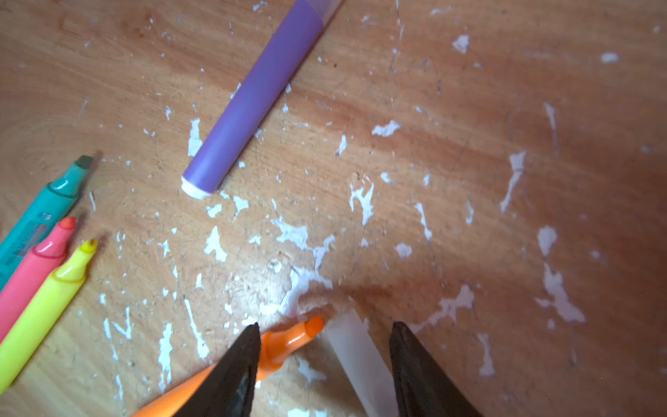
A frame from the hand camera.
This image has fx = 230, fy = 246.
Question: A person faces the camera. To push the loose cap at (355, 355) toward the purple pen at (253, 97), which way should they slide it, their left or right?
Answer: Right.

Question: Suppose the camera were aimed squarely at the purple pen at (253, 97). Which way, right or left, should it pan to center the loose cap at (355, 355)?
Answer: Right.

